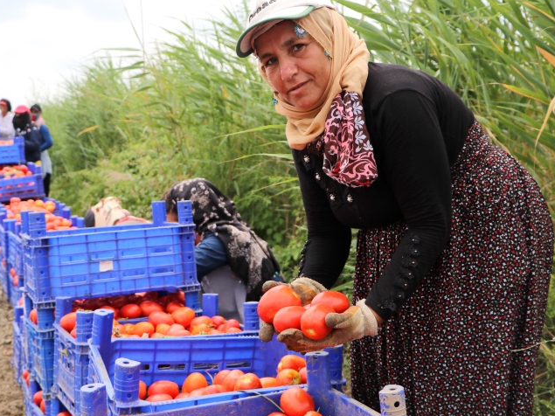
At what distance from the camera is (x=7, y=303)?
614 cm

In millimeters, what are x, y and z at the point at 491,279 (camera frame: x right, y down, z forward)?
(560, 186, 1694)

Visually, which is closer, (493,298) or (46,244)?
(493,298)

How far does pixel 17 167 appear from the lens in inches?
329

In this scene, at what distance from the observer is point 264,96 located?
177 inches

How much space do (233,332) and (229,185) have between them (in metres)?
2.48

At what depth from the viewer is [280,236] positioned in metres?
4.84

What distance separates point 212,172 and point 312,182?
3.31 m

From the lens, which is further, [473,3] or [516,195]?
[473,3]

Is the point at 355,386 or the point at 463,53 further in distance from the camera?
the point at 463,53

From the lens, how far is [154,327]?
10.1ft

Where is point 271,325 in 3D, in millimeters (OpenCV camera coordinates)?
(-17, 330, 1815)

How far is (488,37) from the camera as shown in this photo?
8.64ft

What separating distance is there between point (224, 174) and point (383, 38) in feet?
7.82

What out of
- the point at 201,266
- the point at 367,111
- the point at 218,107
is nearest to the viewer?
the point at 367,111

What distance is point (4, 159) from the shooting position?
27.5 ft

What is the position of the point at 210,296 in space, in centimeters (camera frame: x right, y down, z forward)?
(-33, 43, 316)

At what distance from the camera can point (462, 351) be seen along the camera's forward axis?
5.59ft

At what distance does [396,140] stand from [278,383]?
0.99 m

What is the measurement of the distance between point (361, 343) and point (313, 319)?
0.46m

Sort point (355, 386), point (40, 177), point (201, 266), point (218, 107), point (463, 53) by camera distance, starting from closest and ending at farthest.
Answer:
point (355, 386), point (463, 53), point (201, 266), point (218, 107), point (40, 177)

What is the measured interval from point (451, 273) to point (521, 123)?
55.7 inches

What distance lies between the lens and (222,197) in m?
4.15
